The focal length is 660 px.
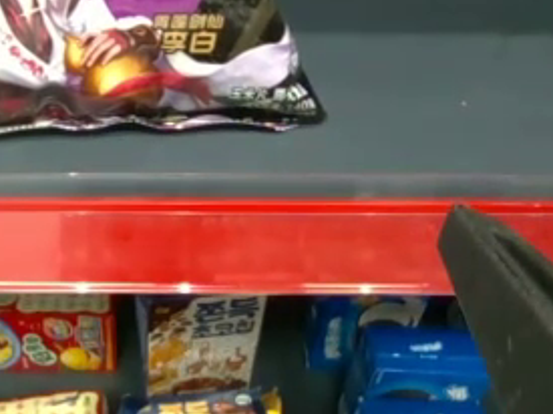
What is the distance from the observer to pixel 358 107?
1.056 feet

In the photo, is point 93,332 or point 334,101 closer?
point 334,101

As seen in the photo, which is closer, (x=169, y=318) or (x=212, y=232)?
(x=212, y=232)

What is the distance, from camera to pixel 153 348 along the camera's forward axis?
55.4cm

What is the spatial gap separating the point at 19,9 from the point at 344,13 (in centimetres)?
20.8

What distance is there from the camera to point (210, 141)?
0.28 metres

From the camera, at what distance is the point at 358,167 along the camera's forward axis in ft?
0.94

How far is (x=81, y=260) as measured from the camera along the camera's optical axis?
0.25 metres

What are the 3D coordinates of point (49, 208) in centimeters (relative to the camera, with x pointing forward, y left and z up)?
(24.5, 8.7, 0.0)

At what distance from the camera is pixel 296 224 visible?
265 millimetres

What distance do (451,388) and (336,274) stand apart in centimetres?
32.4

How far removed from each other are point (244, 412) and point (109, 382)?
0.635ft

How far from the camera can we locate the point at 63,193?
0.25m

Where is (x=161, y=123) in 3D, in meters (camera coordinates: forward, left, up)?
(0.276, 0.048, 0.035)

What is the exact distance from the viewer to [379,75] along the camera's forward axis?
0.35 meters

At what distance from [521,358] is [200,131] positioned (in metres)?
0.20

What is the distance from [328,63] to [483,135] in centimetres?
8.2

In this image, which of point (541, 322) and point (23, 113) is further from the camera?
point (23, 113)

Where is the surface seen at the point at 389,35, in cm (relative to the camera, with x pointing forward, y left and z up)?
(37.8, -5.7, 9.0)

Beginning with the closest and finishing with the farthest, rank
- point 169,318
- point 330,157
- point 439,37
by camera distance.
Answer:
1. point 330,157
2. point 439,37
3. point 169,318

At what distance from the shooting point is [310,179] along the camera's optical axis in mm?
273

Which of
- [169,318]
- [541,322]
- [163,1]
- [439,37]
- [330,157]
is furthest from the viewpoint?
[169,318]

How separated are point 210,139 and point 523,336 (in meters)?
0.19
